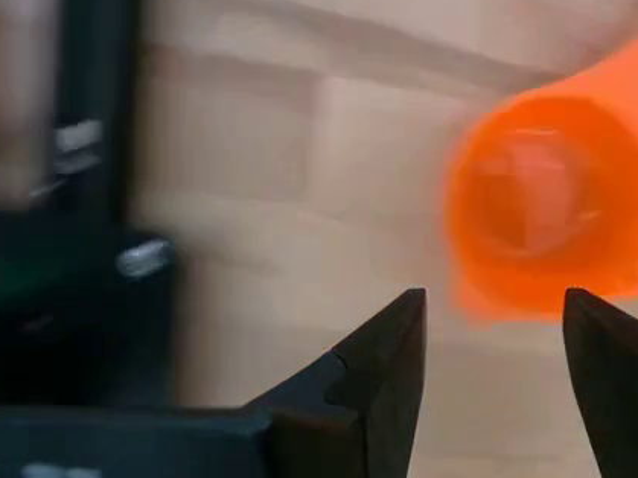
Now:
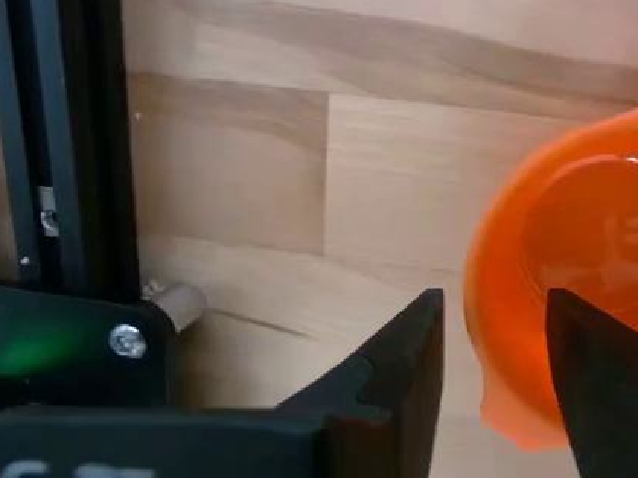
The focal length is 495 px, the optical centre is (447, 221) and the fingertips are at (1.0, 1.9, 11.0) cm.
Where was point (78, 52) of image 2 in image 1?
[122, 20]
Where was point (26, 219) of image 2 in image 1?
[46, 155]
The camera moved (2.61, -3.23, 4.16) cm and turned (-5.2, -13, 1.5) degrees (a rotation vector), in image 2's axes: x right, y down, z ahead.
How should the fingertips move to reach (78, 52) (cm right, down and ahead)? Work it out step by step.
Match in image 1: (122, 20)
Lens distortion: small
Without the rotation = (122, 20) rotated by (5.2, 13, -1.5) degrees = (250, -1)
Shift in x = 250 - 78 = 172 px
Pixels from centre = 250 - 447 = -197 px
Depth = (focal length * move right - pixels from centre * move ahead) / shift = (495 * 2.61 - (-197) * 4.16) / 172 = (1291.95 - (-819.52)) / 172 = 2111.47 / 172 = 12.3 cm
Right of the camera ~ -9.3 cm
Down from the camera ~ -4.3 cm
From the fingertips = (right, down, depth) - fingertips = (-9.3, -4.3, 12.3) - (1.0, 1.9, 11.0) = (-10.3, -6.2, 1.3) cm
Is that point where the fingertips would close? no
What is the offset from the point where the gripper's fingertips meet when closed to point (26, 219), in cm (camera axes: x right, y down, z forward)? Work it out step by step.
Match in image 1: (46, 155)
Lens distortion: small
Without the rotation = (46, 155) rotated by (5.2, 13, -1.5) degrees = (200, 129)
Shift in x = 200 - 26 = 174 px
Pixels from centre = 200 - 447 = -247 px
Depth = (focal length * move right - pixels from centre * move ahead) / shift = (495 * 2.61 - (-247) * 4.16) / 174 = (1291.95 - (-1027.52)) / 174 = 2319.47 / 174 = 13.3 cm
Right of the camera ~ -11.5 cm
Down from the camera ~ 0.0 cm
From the fingertips = (right, down, depth) - fingertips = (-11.5, 0.0, 13.3) - (1.0, 1.9, 11.0) = (-12.5, -1.9, 2.3) cm
Is that point where the fingertips would close? no
